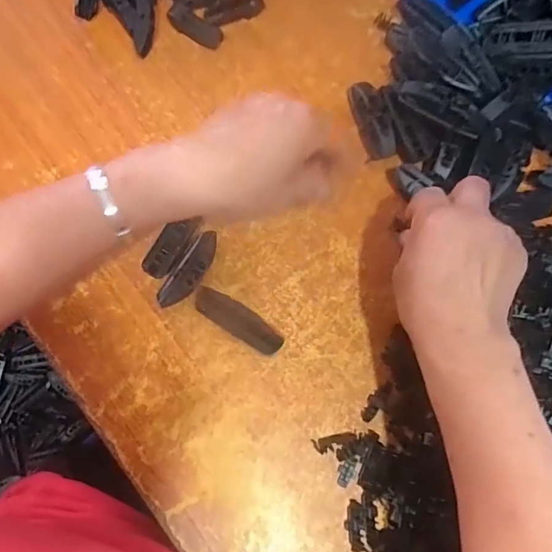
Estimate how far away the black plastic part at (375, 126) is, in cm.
40.6
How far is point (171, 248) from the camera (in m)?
0.375
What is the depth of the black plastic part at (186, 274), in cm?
38.0
